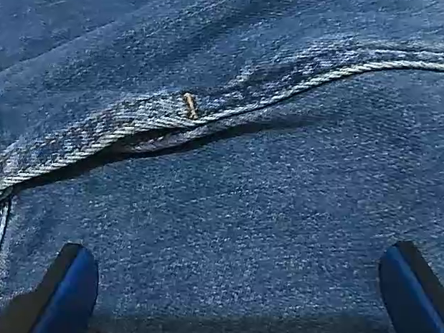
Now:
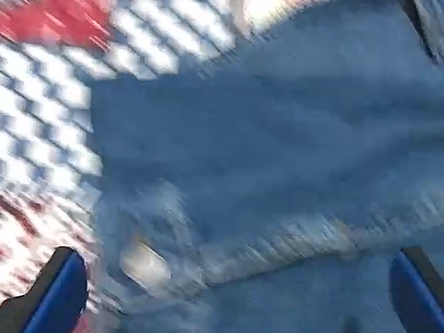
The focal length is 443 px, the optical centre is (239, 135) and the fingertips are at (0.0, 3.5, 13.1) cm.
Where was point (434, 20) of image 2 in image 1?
out of view
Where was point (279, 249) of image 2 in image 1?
[93, 134]
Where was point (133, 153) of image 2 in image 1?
out of view
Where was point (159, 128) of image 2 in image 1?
out of view
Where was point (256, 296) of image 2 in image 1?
[68, 201]
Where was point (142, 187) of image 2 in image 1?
out of view
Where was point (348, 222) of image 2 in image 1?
[198, 93]
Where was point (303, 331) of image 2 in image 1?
[138, 248]
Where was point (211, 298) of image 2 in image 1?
[9, 208]
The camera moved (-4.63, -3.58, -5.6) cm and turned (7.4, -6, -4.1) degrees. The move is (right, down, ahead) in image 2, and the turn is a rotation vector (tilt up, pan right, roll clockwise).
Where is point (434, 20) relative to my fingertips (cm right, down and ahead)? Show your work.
In image 1: out of view, so can't triangulate
Depth by eye ≈ 24.9 cm
Right of the camera ≈ 12.1 cm
Down from the camera ≈ -7.1 cm
From the fingertips = (right, down, depth) − fingertips = (12.1, -7.1, 24.9) − (0.0, 3.5, 13.1) = (12.1, -10.6, 11.8) cm
Is that point where the fingertips would close? no
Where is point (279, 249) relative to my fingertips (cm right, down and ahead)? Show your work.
In image 1: (93, 134)
Lens distortion: small
Without the rotation = (93, 134) rotated by (-7.4, 6, 4.1) degrees = (141, 182)
Parallax in x = 141 − 279 = -138 px
Pixels from centre = 141 − 239 = -98 px
Depth = (focal length × move right − pixels from centre × move ahead) ÷ parallax = (443 × (-4.63) − (-98) × (-5.6)) ÷ (-138) = (-2051.09 − 548.8) ÷ (-138) = -2599.89 ÷ (-138) = 18.8 cm
Right of the camera ≈ 1.7 cm
Down from the camera ≈ 5.0 cm
From the fingertips = (right, down, depth) − fingertips = (1.7, 5.0, 18.8) − (0.0, 3.5, 13.1) = (1.7, 1.5, 5.7) cm
Is that point where the fingertips would close? no
